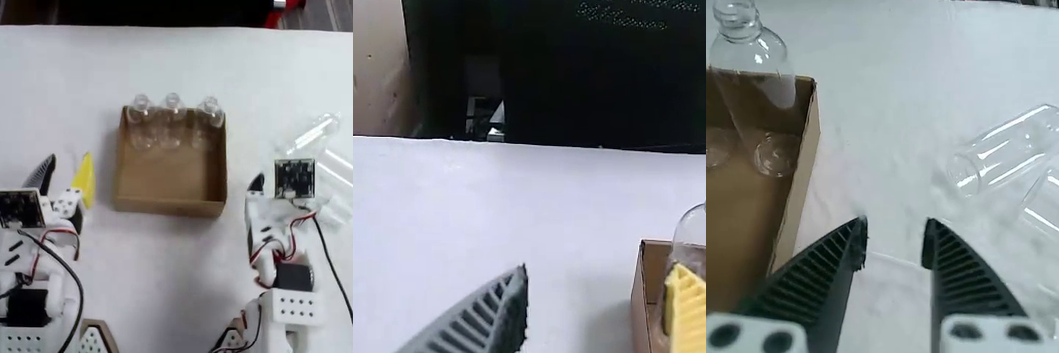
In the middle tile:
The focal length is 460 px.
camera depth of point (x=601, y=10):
551mm
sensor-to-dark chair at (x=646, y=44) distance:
577mm
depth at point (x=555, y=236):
373mm
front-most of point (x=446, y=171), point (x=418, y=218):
point (x=418, y=218)
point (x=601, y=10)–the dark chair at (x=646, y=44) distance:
74mm
